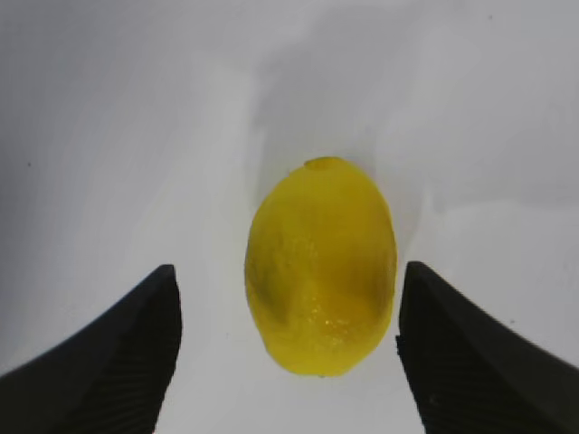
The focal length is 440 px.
Input: To get my fingers lined up with the lemon at <321, 266>, which way and how far do I move sideways? Use millimetres. A rough figure will do. Answer in JSON. Use signs: + is right.
Output: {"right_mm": 9}
